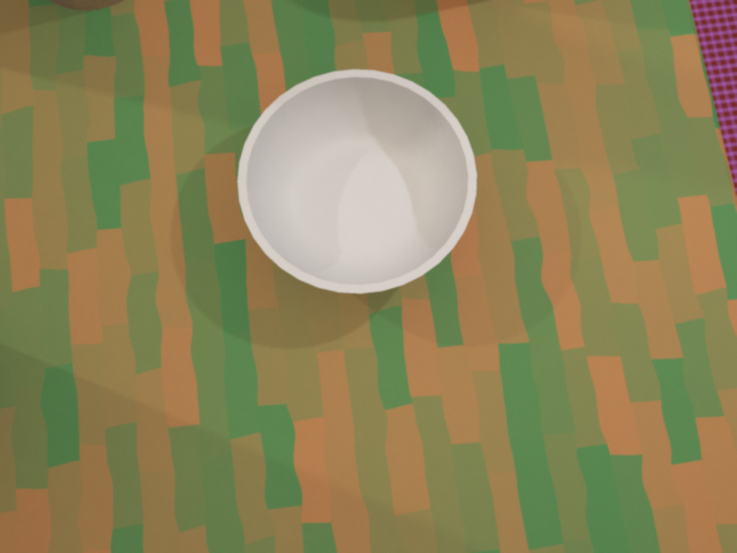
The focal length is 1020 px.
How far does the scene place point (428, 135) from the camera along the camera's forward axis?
0.375m

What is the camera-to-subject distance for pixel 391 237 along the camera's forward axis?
374mm

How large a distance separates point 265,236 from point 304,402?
60mm

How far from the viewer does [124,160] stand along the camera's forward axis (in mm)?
387

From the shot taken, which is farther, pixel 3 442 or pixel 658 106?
pixel 658 106

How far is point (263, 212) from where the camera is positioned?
365 millimetres

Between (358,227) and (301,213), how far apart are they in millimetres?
21

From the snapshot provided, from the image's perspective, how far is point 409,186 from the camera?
1.247 ft

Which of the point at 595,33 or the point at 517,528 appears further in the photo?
the point at 595,33

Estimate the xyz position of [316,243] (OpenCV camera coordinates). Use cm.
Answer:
(-1.9, -1.2, 37.3)

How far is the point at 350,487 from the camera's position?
0.354 metres

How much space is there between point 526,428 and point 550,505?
27 millimetres

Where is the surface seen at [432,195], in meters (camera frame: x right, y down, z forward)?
(0.024, -0.030, 0.375)

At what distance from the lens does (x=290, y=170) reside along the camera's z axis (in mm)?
379

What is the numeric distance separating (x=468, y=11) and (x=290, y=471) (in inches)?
7.52

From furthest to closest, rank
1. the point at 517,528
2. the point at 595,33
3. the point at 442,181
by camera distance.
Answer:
the point at 595,33 > the point at 442,181 > the point at 517,528

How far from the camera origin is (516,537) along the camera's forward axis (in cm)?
34.9

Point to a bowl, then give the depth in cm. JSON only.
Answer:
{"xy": [357, 181], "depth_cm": 38.1}
